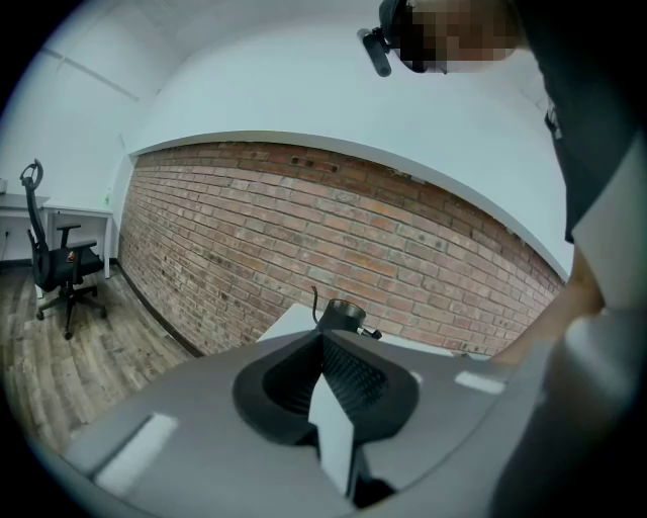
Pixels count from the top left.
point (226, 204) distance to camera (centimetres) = 70.2
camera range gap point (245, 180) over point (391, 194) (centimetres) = 9.9
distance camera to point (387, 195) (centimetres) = 58.5
